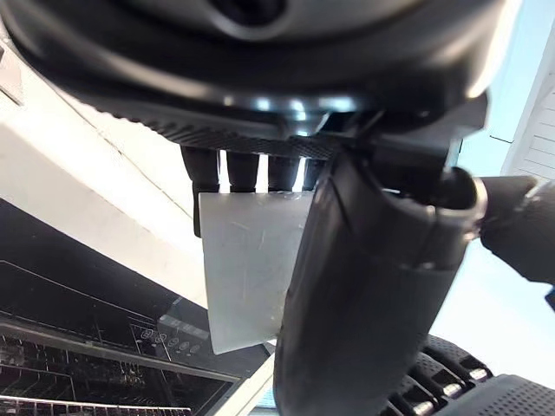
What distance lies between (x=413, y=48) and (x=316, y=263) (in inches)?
1.74

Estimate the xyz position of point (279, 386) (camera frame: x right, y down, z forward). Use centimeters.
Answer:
(-0.3, 5.3, 8.3)

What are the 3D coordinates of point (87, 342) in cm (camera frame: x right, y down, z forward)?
(-23.3, 14.5, 30.4)

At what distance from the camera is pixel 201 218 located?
0.355ft

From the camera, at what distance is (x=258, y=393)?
666 millimetres

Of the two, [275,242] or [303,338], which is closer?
[303,338]

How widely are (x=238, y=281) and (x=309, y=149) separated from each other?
65 mm

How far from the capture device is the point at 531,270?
8.4 cm

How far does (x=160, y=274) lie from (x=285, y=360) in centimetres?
22.6

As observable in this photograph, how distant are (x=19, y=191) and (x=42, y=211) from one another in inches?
0.73

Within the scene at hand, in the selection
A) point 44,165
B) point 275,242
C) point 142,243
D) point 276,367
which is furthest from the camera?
point 142,243

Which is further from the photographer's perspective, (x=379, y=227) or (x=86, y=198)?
(x=86, y=198)

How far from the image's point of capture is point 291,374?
76 millimetres

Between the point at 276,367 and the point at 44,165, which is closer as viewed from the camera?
the point at 276,367

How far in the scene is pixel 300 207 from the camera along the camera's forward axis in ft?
0.374

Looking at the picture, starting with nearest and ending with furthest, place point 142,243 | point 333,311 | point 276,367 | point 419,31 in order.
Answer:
point 419,31 < point 333,311 < point 276,367 < point 142,243

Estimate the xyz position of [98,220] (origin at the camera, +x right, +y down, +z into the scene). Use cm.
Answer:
(-15.0, 0.2, 20.8)

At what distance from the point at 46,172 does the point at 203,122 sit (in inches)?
7.35

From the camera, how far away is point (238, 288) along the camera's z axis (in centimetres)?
11.3

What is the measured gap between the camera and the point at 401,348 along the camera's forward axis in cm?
6.2

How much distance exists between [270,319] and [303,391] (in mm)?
46

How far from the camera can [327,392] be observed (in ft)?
0.234

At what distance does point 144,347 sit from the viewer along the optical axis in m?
0.362
